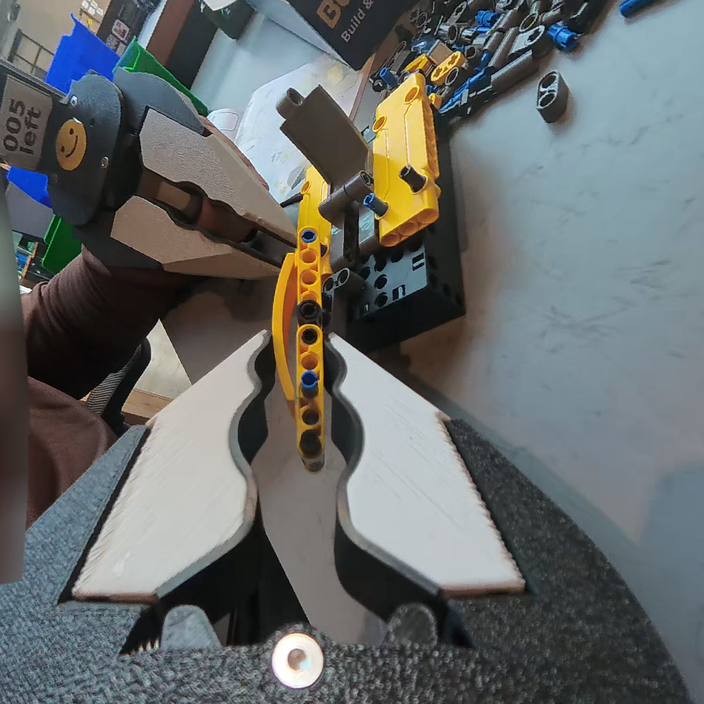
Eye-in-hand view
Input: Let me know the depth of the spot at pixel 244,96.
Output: 46.6 centimeters
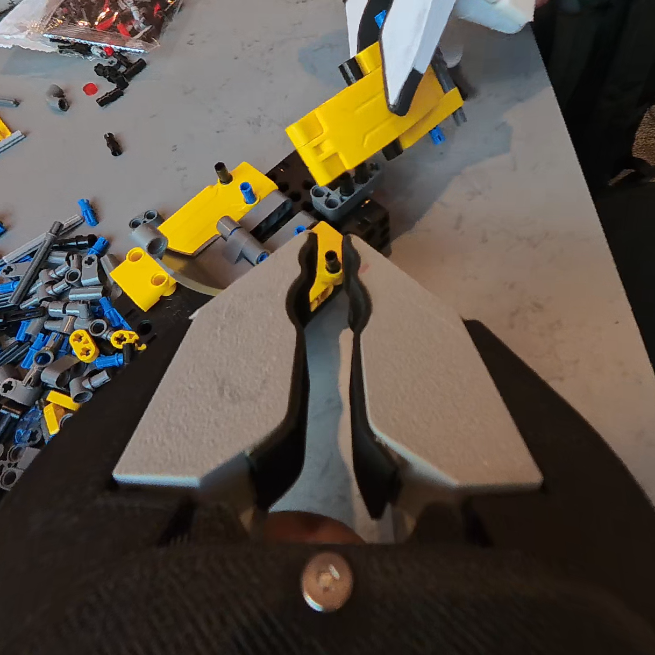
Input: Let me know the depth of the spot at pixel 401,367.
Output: 8.5 centimeters
